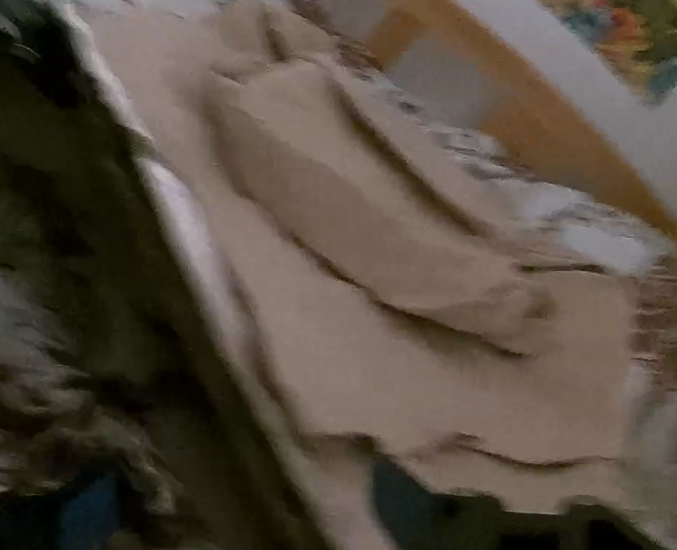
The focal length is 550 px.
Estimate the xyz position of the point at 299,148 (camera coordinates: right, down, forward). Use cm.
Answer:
(-2.5, -8.7, 37.1)

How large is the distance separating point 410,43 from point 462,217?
0.38 metres

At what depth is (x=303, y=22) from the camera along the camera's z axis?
53.7 cm

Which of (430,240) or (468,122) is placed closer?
(430,240)

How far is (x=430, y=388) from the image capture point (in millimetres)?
344

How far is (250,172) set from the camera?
1.224ft

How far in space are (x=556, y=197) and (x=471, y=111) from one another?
17.8cm

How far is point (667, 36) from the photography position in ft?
2.14

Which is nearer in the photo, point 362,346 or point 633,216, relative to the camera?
point 362,346

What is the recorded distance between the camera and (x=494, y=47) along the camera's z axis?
2.225 ft

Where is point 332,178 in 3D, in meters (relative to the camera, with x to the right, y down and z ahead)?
(-0.003, -0.065, 0.367)

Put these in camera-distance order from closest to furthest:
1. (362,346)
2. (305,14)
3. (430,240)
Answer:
(362,346) → (430,240) → (305,14)

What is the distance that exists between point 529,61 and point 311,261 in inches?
21.96

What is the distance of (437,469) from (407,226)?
165 millimetres

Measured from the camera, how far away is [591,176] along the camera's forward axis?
2.328 ft

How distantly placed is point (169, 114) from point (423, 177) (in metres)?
0.20

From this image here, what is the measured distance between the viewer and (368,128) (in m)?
0.44

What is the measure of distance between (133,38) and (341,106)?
0.621ft

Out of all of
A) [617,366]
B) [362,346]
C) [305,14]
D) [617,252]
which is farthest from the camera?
[305,14]

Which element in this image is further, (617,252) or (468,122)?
(468,122)

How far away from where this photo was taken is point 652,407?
469 mm

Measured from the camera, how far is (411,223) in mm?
382

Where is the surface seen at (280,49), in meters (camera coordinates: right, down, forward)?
(-0.051, -0.226, 0.514)
